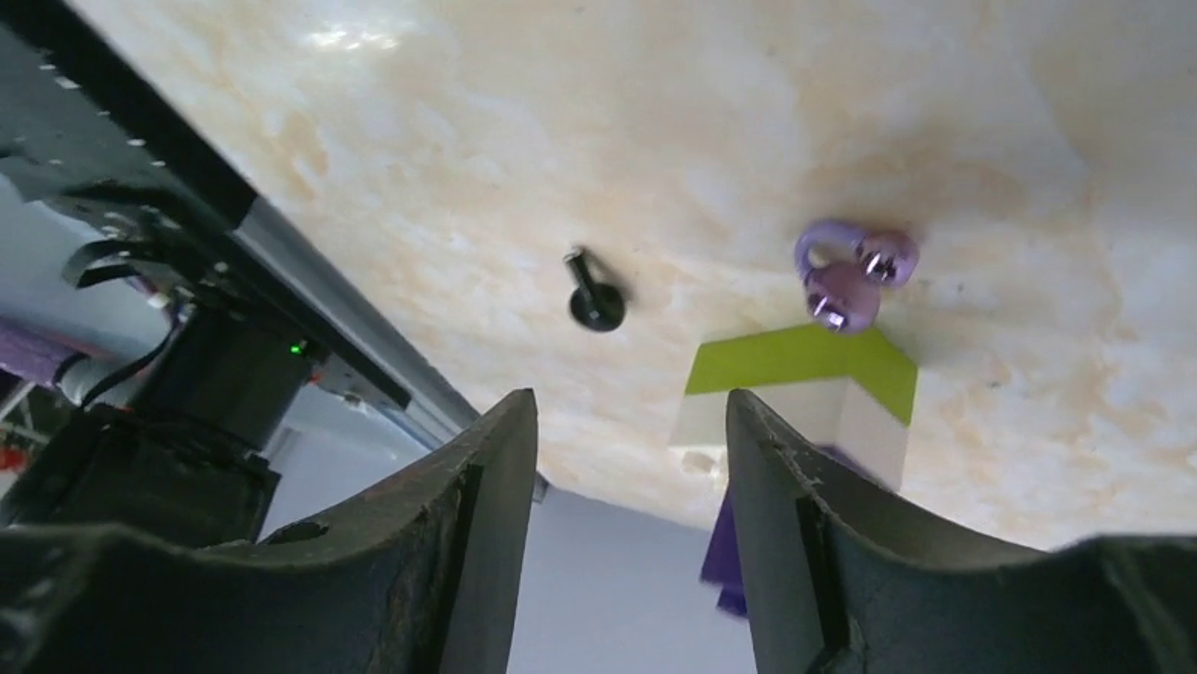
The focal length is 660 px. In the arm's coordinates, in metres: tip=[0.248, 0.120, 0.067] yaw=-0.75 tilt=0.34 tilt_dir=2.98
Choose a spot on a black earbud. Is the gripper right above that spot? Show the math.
Black earbud: at (597, 305)
Spot straight below the gripper: (687, 230)
Gap right in the picture ≈ -0.024 m
Gap up in the picture ≈ -0.039 m
Picture right, in the arm's axes = (cos(yaw), sin(yaw)) = (cos(-0.75), sin(-0.75)) = (0.732, -0.682)
Picture up, in the arm's axes = (-sin(yaw), cos(yaw)) = (0.682, 0.732)
Move = gap right × picture right + gap up × picture up = -0.024 × (0.732, -0.682) + (-0.039) × (0.682, 0.732) = (-0.044, -0.012) m
Target = tip + move = (0.248, 0.120) + (-0.044, -0.012) = (0.204, 0.108) m
Distance to move = √((-0.044)² + (-0.012)²) = 0.046 m
Lined up (within 0.02 m)? 0.046 ≥ 0.02, so no
